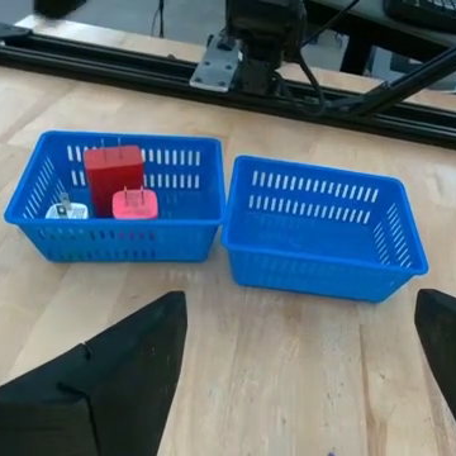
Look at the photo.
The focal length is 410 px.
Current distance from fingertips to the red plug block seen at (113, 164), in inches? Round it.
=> 10 inches
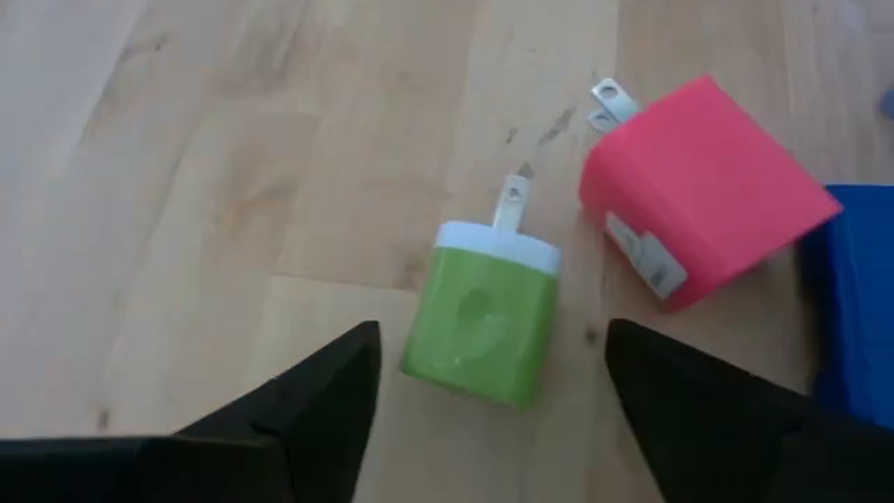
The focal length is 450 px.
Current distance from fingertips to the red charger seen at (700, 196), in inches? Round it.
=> 2 inches
